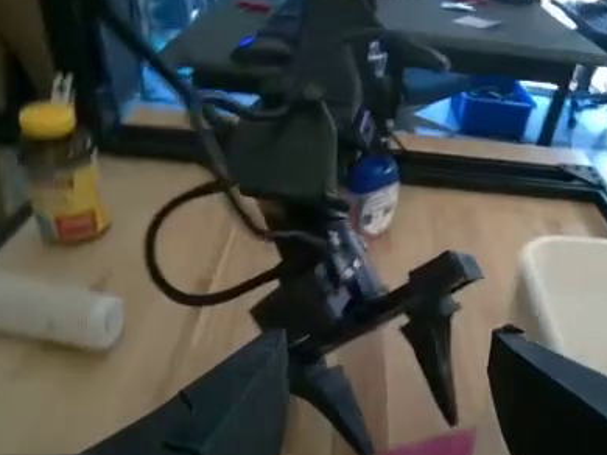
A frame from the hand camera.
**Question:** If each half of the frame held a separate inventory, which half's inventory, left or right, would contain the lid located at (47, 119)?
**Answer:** left

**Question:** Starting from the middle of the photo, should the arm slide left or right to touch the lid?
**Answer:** left

